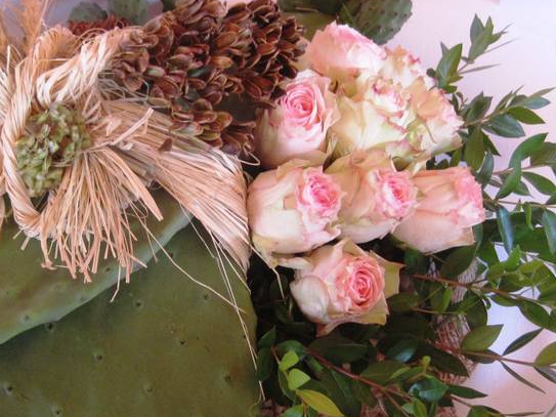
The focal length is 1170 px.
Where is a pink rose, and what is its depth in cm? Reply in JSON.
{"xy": [344, 286], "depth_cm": 60.9}
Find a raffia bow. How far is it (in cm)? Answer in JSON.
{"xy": [4, 102], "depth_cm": 63.5}
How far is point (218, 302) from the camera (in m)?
0.64
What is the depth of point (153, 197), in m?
0.65
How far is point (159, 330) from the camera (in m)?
0.64
